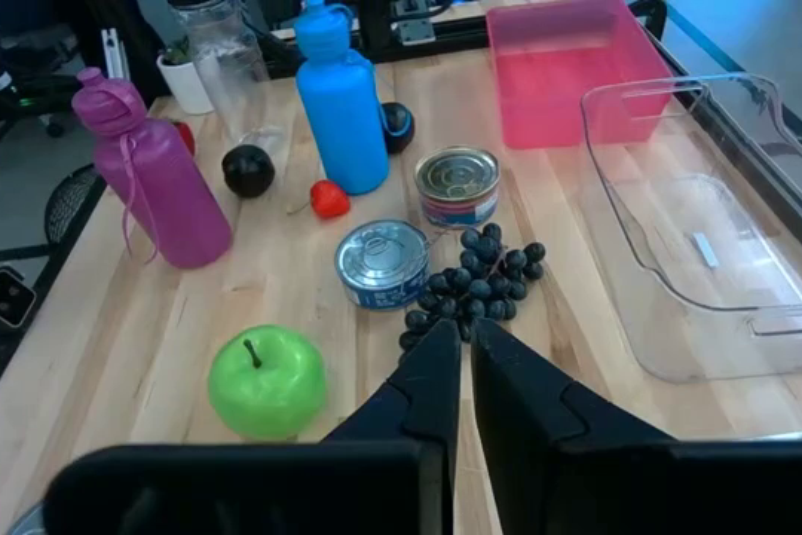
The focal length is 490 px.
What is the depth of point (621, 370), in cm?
36.8
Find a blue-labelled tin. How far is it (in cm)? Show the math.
Pixel: (380, 259)
Edges: (336, 264), (426, 264)
Size in pixels = 426 - 336 = 90 px
True size ≈ 8.0 cm
Depth = focal length * true size / size in pixels = 490 * 8.0 / 90 = 43.6 cm
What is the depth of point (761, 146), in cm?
49.5
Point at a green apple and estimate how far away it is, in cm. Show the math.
Pixel: (266, 376)
Edges: (208, 382), (324, 382)
Size in pixels = 324 - 208 = 116 px
True size ≈ 7.7 cm
Depth = focal length * true size / size in pixels = 490 * 7.7 / 116 = 32.5 cm
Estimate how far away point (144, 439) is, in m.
0.372
